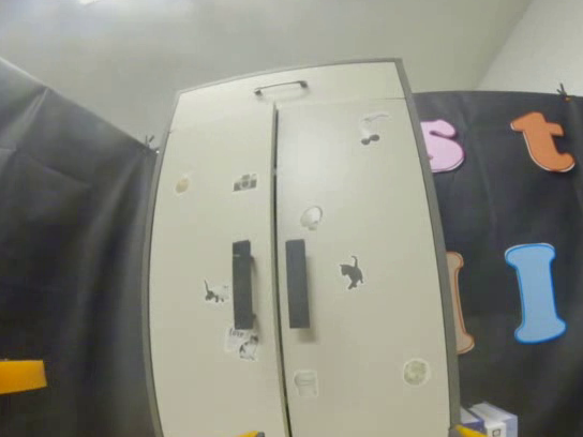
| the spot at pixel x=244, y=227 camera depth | 57.0 cm |
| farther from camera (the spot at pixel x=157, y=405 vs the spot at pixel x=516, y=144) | the spot at pixel x=516, y=144 |
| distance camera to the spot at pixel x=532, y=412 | 62.2 cm |
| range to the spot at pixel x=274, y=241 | 56.1 cm |
